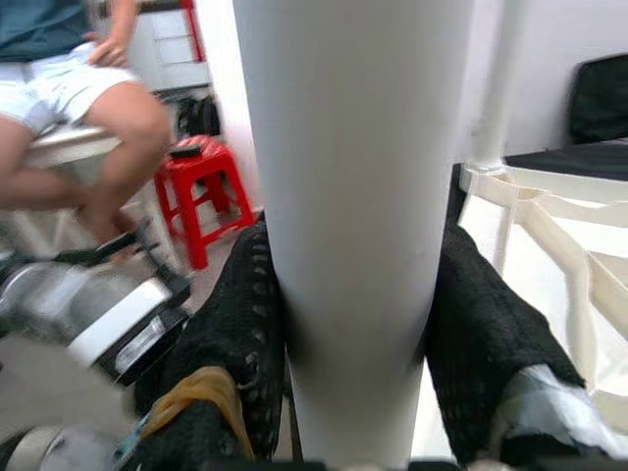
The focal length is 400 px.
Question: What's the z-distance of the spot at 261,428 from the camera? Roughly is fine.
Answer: 6 centimetres

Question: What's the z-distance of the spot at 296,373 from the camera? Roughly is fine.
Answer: 9 centimetres

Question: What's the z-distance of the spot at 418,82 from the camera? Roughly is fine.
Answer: 5 centimetres

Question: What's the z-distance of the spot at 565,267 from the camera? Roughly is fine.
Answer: 40 centimetres

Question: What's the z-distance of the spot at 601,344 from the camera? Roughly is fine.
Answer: 33 centimetres

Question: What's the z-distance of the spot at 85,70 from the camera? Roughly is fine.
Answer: 95 centimetres

